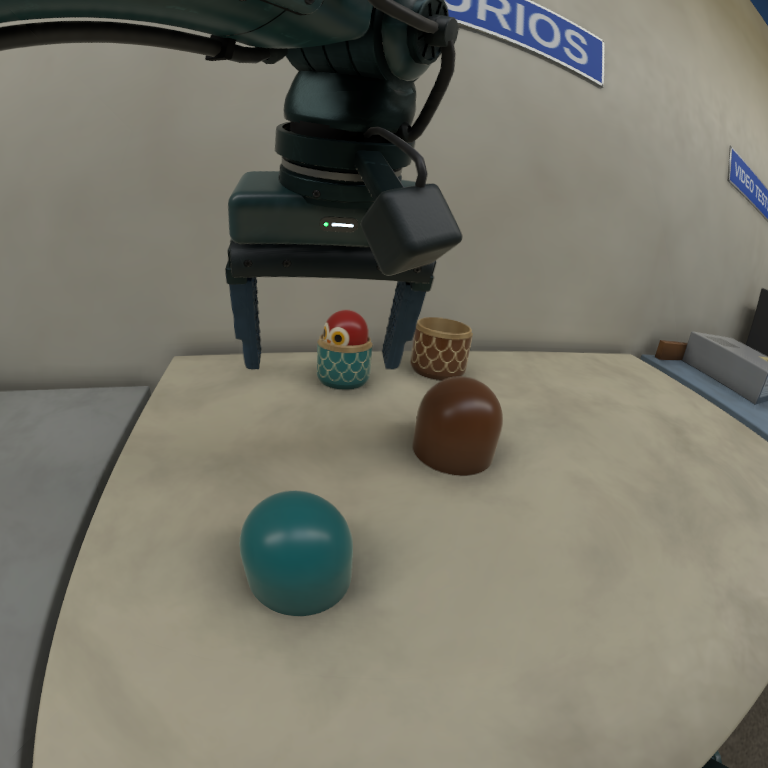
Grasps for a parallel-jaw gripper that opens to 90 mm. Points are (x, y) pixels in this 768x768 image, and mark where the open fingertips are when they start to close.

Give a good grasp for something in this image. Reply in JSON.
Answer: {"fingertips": [[225, 552], [370, 544]]}

